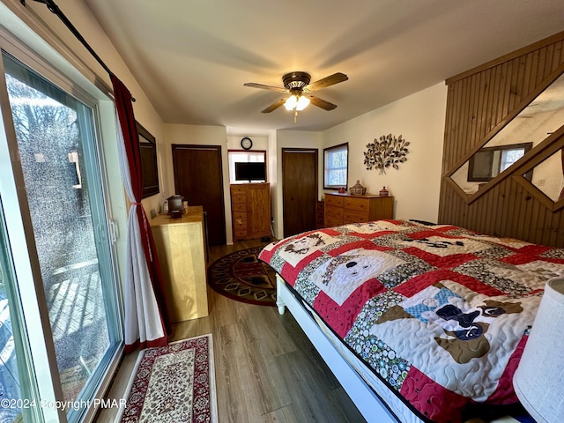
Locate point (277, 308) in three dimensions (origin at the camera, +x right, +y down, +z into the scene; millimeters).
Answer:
(-50, 999, 2363)

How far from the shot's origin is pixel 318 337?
4.91 ft

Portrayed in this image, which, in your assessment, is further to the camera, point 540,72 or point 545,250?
point 540,72

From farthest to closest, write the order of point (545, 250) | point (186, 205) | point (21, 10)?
point (186, 205), point (545, 250), point (21, 10)

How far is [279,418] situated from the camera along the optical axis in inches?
50.5

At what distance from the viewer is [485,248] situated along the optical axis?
5.24 ft

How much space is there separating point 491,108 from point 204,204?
14.3 feet

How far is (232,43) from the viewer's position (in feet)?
5.87

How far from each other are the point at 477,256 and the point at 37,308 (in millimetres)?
2290

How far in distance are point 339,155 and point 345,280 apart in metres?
3.71

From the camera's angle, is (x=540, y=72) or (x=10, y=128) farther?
(x=540, y=72)

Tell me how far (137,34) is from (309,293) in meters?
2.16

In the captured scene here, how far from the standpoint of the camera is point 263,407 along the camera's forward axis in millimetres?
1347

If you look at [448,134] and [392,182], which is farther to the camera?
[392,182]

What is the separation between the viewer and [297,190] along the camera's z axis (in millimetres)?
5043

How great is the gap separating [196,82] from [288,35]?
1212 mm

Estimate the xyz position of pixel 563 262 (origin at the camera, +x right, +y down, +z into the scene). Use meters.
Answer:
(1.64, 0.29, 1.34)

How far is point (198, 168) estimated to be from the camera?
4.45 meters

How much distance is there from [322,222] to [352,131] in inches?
73.4

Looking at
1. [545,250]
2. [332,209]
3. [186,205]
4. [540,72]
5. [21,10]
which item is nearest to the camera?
[21,10]

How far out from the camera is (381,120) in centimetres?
343

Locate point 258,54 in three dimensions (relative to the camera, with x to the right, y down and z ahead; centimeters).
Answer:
(-20, -133, 194)

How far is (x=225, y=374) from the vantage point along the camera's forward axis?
157cm
